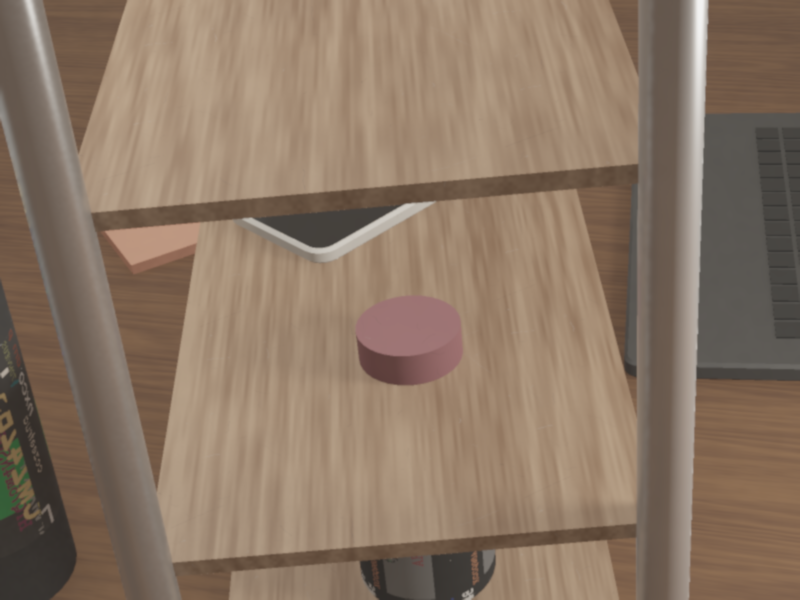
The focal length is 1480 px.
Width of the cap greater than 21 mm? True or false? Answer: True
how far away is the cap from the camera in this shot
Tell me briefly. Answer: Approximately 622 mm.
